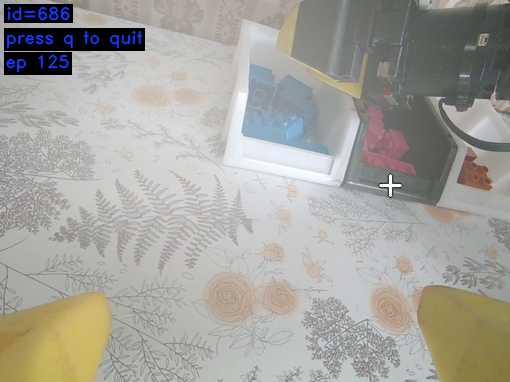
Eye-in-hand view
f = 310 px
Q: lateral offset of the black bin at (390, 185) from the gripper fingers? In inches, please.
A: right by 5.4
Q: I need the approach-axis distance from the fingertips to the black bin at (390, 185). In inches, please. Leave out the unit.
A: 8.9
